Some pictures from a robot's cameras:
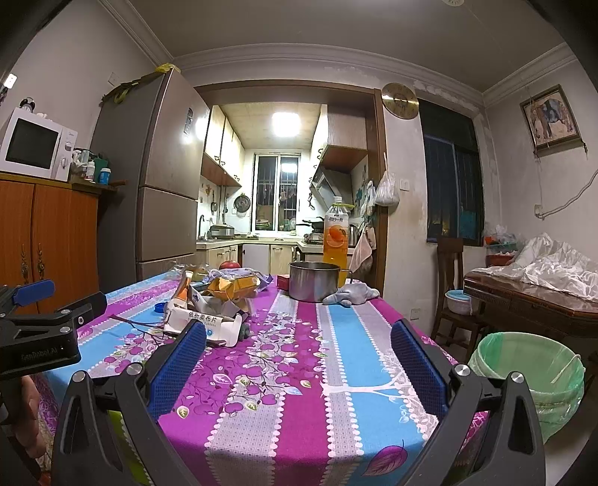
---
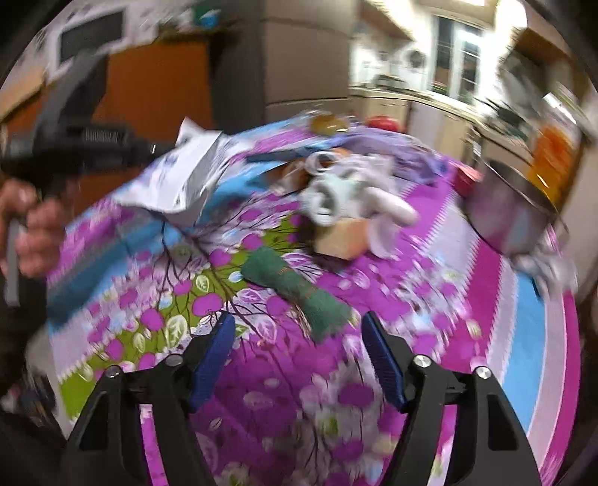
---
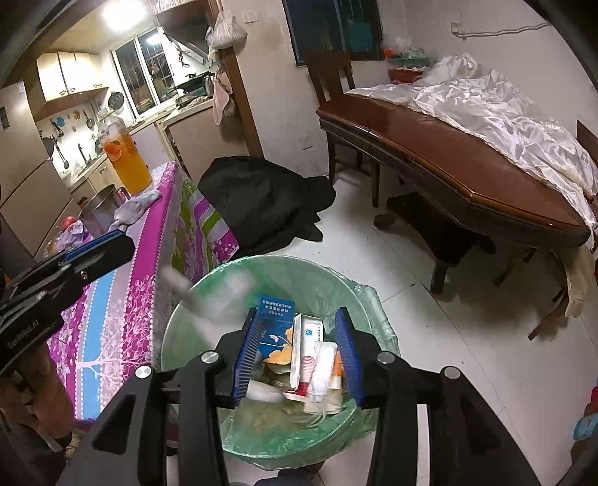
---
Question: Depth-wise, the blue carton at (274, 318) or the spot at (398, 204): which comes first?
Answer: the blue carton at (274, 318)

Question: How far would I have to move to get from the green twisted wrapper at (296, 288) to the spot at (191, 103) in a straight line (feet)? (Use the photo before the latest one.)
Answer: 2.9 feet

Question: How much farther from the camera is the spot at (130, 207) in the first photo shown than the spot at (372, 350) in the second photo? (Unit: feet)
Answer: 2.4 feet

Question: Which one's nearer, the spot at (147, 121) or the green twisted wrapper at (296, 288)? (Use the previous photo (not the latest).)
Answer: the green twisted wrapper at (296, 288)

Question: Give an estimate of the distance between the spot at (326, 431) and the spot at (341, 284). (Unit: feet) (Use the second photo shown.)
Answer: 0.4 feet

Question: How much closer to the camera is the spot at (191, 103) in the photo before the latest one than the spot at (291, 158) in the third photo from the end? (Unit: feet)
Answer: 10.0 feet

